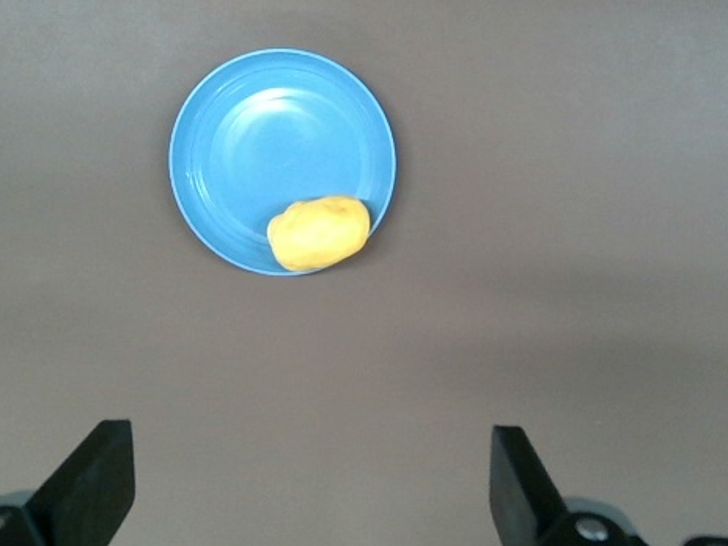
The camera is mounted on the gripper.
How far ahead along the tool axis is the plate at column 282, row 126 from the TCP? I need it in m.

0.403

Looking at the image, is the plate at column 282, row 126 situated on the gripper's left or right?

left

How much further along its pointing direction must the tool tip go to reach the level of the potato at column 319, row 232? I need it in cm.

35.5

